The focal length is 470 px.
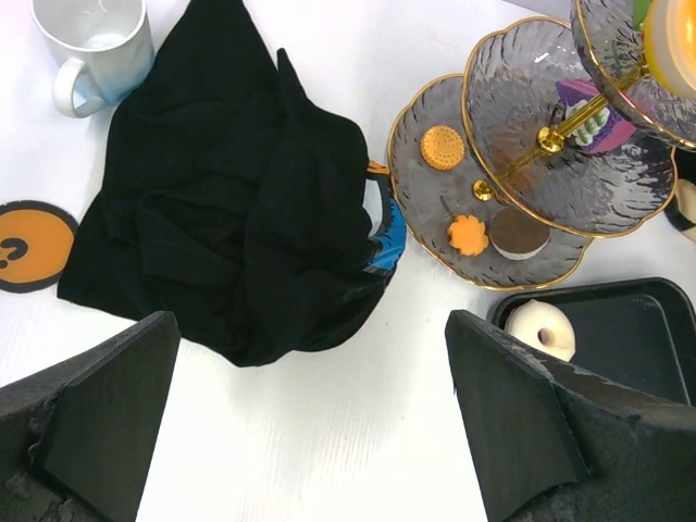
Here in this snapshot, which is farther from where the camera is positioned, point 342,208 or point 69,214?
point 69,214

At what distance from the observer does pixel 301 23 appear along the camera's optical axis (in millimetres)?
515

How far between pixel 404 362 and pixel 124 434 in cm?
36.6

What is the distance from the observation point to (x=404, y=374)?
1.464 ft

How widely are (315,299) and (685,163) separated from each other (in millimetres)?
477

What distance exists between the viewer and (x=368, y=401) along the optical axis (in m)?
0.43

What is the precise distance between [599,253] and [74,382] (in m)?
0.56

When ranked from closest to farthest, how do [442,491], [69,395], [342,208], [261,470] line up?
[69,395] → [342,208] → [261,470] → [442,491]

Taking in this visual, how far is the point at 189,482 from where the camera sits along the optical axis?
375 mm

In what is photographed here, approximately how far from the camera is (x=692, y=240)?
0.58 meters

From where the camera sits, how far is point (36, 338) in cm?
37.1

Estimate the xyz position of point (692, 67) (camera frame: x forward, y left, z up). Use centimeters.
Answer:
(23.2, -16.3, 9.1)

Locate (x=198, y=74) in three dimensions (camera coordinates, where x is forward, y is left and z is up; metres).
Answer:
(0.444, 0.145, 0.180)

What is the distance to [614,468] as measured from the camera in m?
0.07

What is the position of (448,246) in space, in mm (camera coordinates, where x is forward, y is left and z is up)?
(480, -100, 15)

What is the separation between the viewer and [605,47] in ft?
0.88

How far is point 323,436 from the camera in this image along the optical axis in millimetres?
413

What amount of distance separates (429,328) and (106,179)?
0.33 meters

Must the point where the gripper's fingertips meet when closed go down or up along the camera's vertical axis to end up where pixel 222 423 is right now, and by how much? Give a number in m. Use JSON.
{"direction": "down", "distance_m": 0.120}

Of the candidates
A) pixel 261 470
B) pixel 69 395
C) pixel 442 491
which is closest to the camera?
pixel 69 395

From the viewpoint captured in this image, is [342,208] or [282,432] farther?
[282,432]

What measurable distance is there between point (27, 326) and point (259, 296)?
7.87 inches

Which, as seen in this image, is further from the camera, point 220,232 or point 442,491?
point 442,491

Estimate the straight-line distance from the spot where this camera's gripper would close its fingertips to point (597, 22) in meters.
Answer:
0.24

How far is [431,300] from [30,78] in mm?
441

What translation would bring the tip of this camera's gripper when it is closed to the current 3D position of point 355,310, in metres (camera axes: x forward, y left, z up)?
(0.272, -0.017, -0.025)

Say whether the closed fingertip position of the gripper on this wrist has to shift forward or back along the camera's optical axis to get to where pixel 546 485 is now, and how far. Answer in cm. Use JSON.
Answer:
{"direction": "back", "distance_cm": 6.1}
